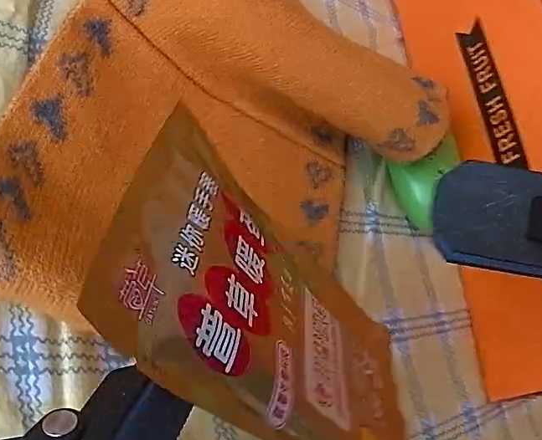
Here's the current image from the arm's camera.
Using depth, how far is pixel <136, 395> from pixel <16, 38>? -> 4.7 inches
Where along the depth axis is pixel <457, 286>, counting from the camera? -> 9.4 inches
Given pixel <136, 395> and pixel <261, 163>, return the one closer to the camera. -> pixel <136, 395>
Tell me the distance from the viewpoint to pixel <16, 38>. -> 5.7 inches
